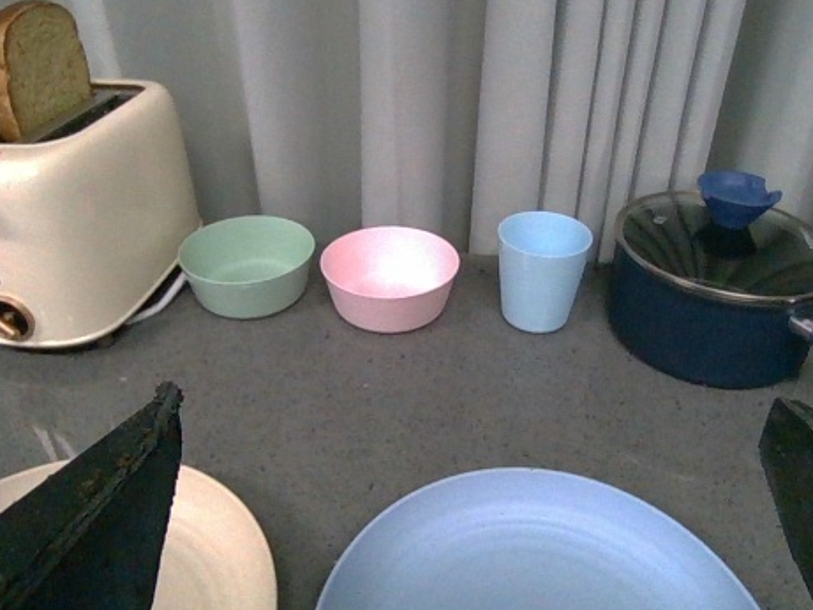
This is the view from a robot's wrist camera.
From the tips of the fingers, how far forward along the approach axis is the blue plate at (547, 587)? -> roughly 6.4in
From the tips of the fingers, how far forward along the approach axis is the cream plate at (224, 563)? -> roughly 6.5in
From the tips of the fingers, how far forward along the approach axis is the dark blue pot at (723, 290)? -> roughly 13.2in
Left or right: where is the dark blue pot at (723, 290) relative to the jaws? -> right
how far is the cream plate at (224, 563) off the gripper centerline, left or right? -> left: 4.2in
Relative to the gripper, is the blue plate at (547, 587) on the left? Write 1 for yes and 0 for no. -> 0
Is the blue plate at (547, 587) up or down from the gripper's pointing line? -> down
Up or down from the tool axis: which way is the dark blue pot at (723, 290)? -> down
